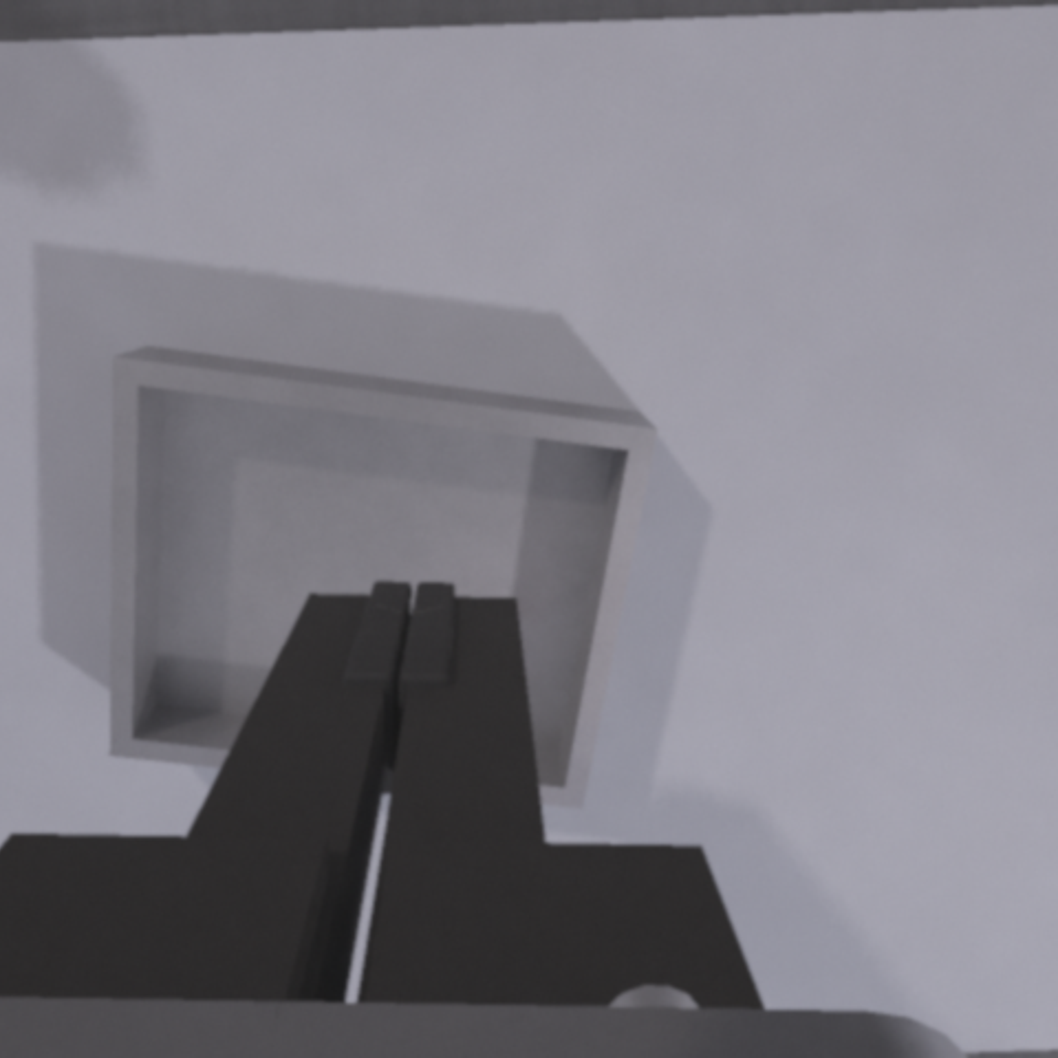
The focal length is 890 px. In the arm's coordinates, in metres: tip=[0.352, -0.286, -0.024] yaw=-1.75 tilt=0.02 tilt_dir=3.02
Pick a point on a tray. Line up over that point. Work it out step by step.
Tray: at (347, 523)
Where the gripper would land: (432, 513)
Gap right in the image ≈ -0.018 m
Gap up in the image ≈ -0.003 m
Image right, in the arm's axes = (cos(yaw), sin(yaw)) = (cos(-1.75), sin(-1.75)) = (-0.178, -0.984)
Image up, in the arm's axes = (-sin(yaw), cos(yaw)) = (0.984, -0.178)
Move = gap right * image right + gap up * image up = -0.018 * (-0.178, -0.984) + (-0.003) * (0.984, -0.178) = (0.000, 0.018) m
New position = tip + move = (0.352, -0.286) + (0.000, 0.018) = (0.352, -0.268) m
Distance to move = sqrt(0.000^2 + 0.018^2) = 0.018 m
Lined up already (within 0.02 m)? 0.018 < 0.02, so yes
